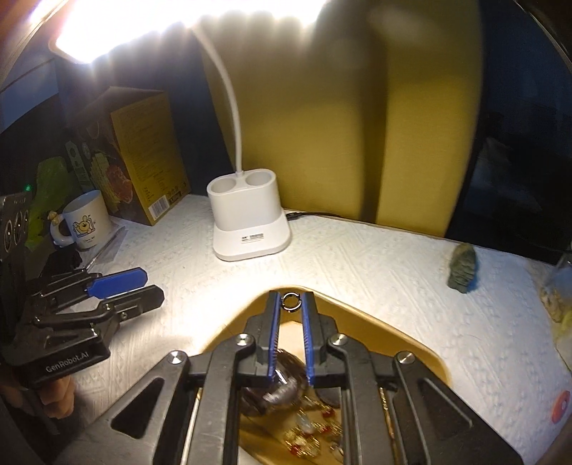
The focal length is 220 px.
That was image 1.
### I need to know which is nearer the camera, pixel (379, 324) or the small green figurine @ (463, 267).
pixel (379, 324)

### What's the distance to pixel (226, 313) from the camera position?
8 inches

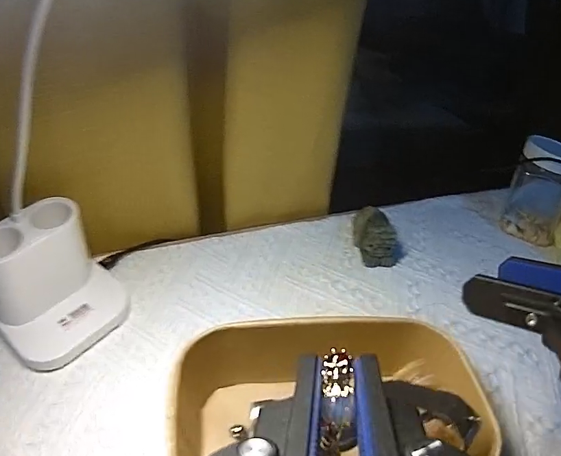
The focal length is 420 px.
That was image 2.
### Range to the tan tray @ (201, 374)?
9 inches

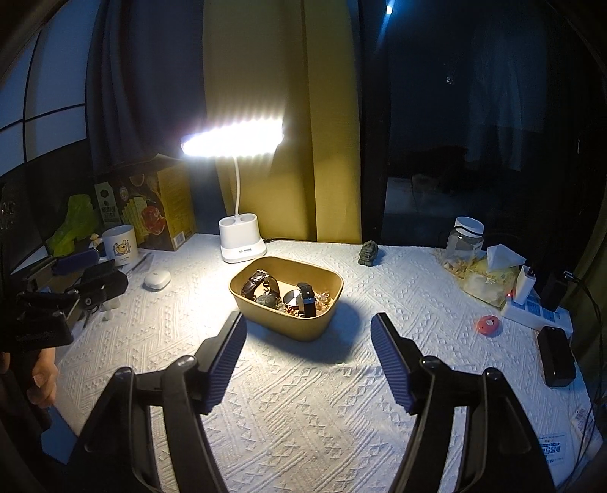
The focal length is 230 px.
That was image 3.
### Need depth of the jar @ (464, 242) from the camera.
15 inches

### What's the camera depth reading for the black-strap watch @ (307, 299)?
11 inches

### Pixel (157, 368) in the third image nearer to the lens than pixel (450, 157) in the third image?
yes

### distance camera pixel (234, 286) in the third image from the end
9 inches

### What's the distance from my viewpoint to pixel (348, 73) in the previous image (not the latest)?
13 inches

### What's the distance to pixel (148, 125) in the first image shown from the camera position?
10 inches

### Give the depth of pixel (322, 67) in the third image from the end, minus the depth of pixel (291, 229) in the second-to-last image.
-9 inches

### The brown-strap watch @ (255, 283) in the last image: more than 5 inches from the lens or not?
yes

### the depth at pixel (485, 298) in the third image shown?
13 inches

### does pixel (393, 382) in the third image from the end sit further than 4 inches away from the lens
no

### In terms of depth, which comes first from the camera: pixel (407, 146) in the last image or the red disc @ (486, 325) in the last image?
the red disc @ (486, 325) in the last image

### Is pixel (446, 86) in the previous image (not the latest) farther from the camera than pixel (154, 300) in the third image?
yes

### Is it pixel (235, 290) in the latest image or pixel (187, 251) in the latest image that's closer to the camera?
pixel (235, 290) in the latest image

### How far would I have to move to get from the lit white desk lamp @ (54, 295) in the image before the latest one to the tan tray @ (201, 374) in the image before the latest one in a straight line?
6 inches

